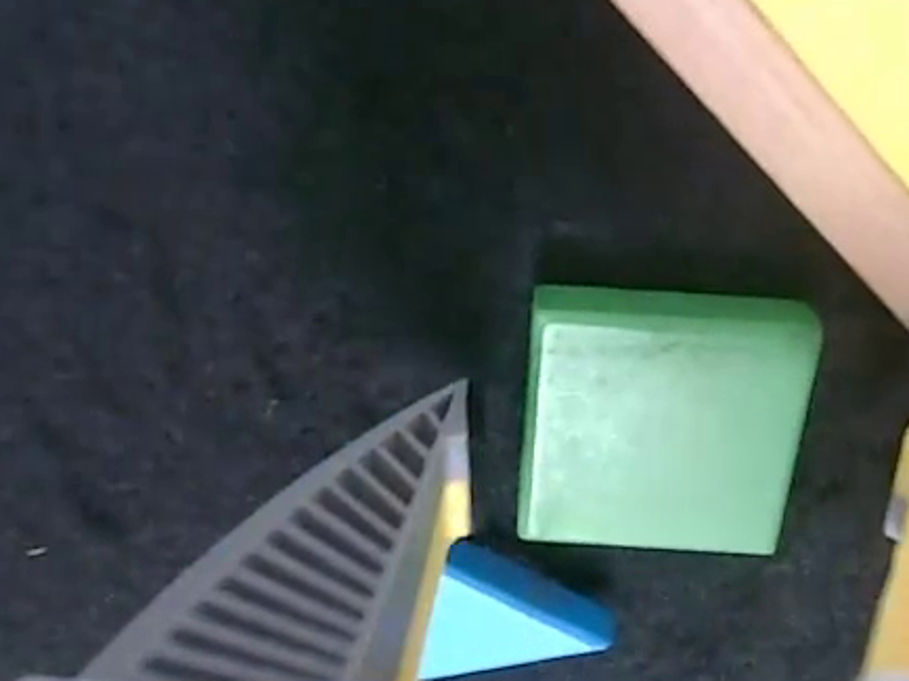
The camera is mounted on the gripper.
If the left and right halves of the photo were swapped, would the green square end up in the left half?
Answer:
Yes
If this image were projected onto a see-through screen, is the tray at (822, 172) on the left or right for viewers on the projector's side?
Answer:
Right
With columns numbered from the right edge, is the column shift that would bring the green square to the centre positive or negative?
Answer:
Positive
